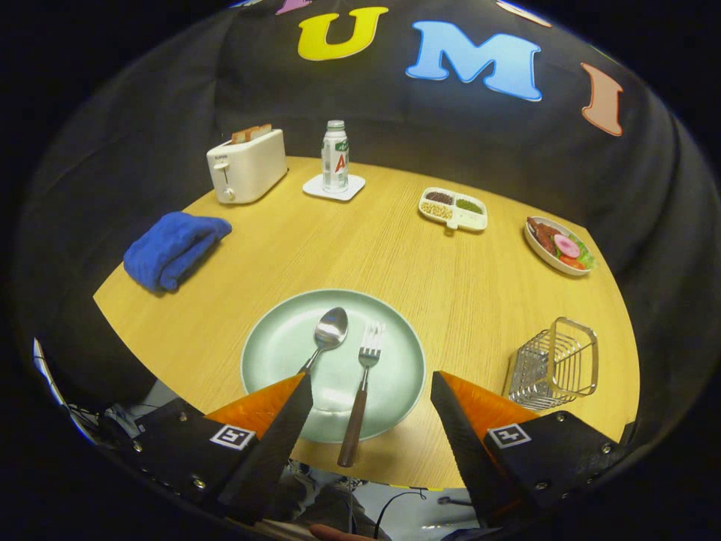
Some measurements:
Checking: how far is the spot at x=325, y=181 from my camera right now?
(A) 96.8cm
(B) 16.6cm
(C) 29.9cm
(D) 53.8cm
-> (D) 53.8cm
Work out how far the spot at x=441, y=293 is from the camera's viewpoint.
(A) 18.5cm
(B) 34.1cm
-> (B) 34.1cm
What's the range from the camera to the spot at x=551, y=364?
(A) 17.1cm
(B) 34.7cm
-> (A) 17.1cm
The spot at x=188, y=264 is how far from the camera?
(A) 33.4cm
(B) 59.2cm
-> (A) 33.4cm
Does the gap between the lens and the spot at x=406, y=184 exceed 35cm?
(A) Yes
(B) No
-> (A) Yes
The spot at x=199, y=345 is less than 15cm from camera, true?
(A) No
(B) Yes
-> (A) No
